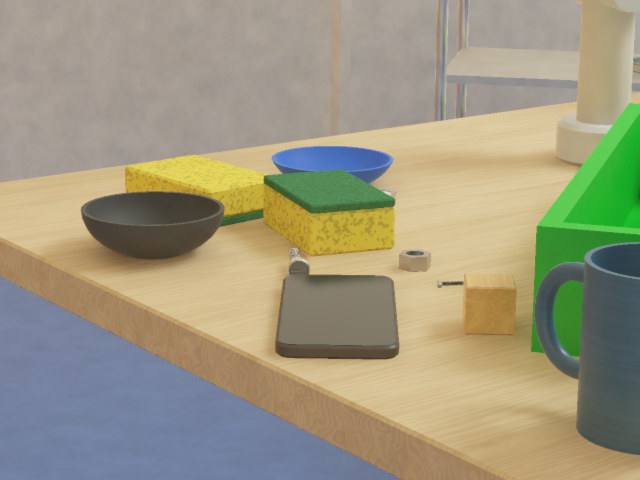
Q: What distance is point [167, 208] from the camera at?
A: Looks like 1259 millimeters.
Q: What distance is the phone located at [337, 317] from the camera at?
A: Looks like 1053 millimeters.
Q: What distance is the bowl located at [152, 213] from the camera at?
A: Looks like 1258 millimeters.
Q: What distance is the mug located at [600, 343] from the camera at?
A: Looks like 869 millimeters.
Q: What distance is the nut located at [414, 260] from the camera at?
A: Looks like 1176 millimeters.
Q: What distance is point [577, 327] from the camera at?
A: Looks like 1009 millimeters.
